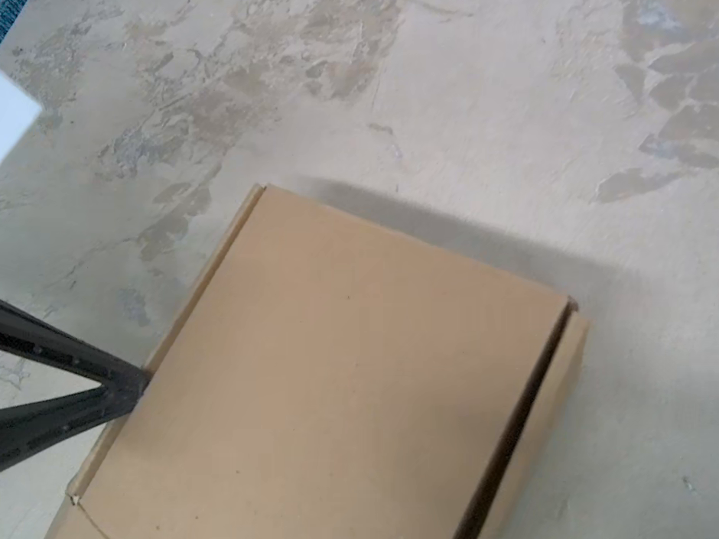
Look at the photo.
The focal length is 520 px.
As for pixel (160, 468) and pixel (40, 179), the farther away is pixel (40, 179).
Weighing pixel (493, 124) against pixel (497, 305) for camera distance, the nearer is pixel (497, 305).
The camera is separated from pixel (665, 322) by 0.201 metres.
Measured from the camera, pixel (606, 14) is 0.273 metres away.
